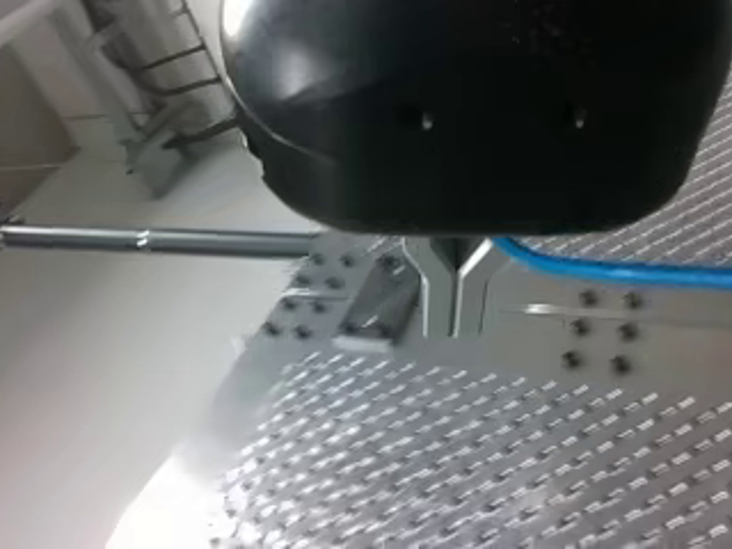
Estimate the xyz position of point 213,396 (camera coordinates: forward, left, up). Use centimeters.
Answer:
(52.1, 11.3, -9.1)

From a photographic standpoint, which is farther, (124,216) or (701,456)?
(124,216)

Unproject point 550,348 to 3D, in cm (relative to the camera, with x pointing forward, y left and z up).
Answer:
(45.8, -12.3, -5.0)

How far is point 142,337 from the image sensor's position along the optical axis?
1841 mm

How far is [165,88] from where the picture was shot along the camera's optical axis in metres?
2.554

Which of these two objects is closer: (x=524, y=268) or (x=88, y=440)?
(x=524, y=268)

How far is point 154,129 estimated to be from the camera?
2.527 meters

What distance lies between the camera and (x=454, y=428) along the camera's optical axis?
16.97 inches

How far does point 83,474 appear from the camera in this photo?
1.508 meters

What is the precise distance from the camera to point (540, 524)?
36.4 cm

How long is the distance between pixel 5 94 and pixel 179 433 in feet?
5.668

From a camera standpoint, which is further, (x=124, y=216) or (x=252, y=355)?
(x=124, y=216)

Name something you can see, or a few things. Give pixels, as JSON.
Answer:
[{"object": "cable", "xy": [687, 275]}]

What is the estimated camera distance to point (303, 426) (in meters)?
0.471

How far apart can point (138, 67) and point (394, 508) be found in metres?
2.437

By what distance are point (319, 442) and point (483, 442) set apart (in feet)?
0.361

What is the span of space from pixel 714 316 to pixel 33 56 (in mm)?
2654

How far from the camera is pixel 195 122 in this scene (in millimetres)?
2617
